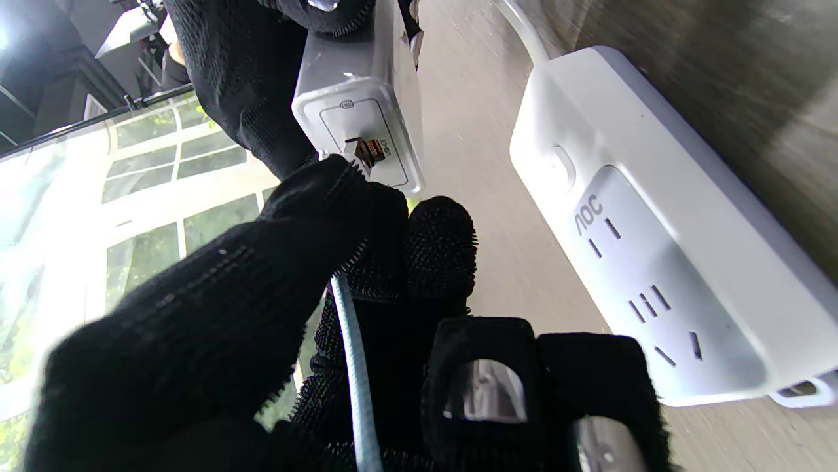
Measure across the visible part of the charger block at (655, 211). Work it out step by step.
Real span ≈ 10.4 cm
Edges: (549, 61), (780, 389)
Span in the image = √((780 − 549)² + (389 − 61)²) = 401 px
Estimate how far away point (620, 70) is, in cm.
10.9
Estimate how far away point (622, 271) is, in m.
0.103
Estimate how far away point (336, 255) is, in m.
0.080
